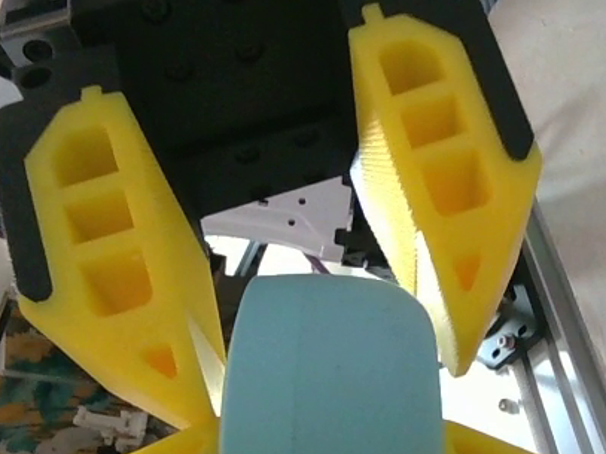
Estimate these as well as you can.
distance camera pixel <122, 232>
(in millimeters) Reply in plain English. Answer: Maybe 98 millimetres.
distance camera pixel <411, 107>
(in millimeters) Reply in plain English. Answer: Maybe 101 millimetres.
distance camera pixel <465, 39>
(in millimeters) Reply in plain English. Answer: Maybe 105 millimetres.
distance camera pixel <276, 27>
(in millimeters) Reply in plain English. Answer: Maybe 126 millimetres.
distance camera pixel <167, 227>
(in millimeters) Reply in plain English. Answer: Maybe 103 millimetres.
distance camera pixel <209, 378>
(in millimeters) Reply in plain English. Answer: Maybe 95 millimetres.
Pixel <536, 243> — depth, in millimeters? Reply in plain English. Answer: I'd say 464 millimetres.
